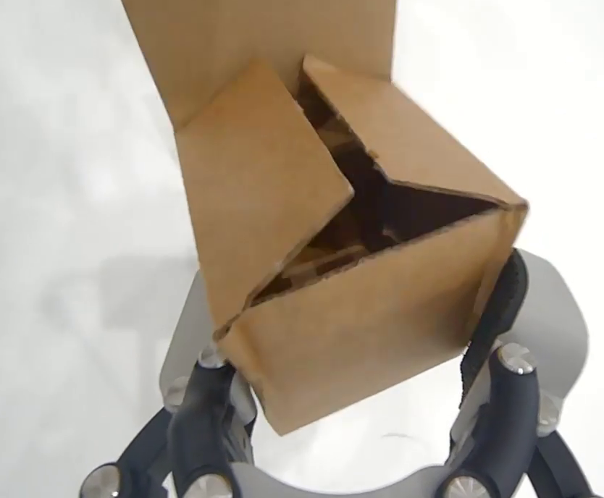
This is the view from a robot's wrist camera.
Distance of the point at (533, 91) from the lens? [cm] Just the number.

22

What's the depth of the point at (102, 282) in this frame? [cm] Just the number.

18

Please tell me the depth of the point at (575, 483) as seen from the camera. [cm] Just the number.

6

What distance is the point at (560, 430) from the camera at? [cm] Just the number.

23

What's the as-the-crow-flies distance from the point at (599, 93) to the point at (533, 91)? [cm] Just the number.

7

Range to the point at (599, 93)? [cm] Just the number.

23

